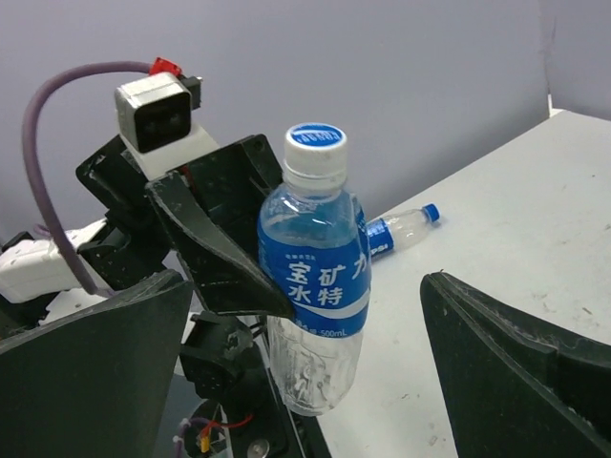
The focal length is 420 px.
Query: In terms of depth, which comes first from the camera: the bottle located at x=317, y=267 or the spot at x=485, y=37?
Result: the bottle located at x=317, y=267
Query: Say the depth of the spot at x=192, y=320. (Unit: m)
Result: 0.523 meters
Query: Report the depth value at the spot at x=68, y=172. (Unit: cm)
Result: 65.5 centimeters
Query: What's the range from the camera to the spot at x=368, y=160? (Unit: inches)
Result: 31.9 inches
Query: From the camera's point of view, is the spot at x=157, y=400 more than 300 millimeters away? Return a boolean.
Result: false
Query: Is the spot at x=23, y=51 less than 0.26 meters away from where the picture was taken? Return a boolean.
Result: false
